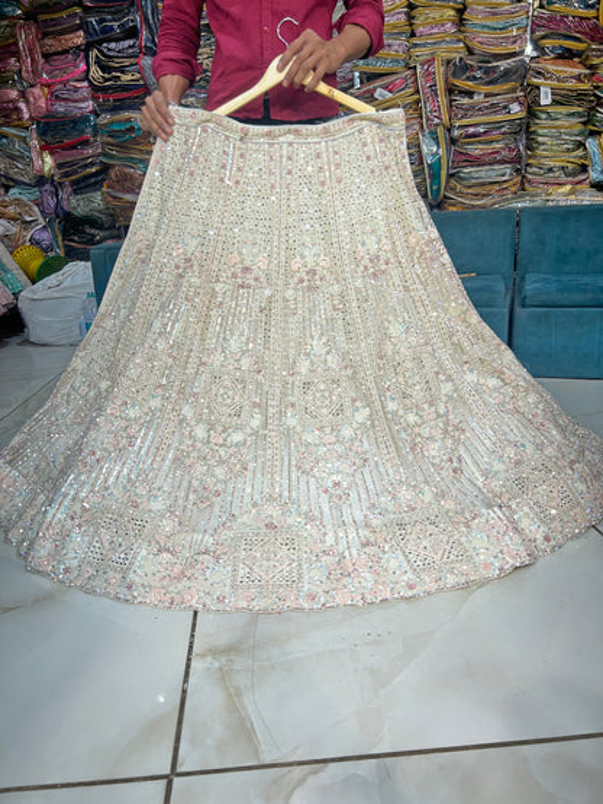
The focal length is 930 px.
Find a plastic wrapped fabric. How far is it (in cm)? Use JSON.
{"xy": [487, 74], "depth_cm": 405.7}
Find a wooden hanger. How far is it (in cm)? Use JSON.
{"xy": [276, 80], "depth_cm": 235.6}
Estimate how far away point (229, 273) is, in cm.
240.0
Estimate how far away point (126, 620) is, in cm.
216.8
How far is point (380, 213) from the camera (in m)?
2.421
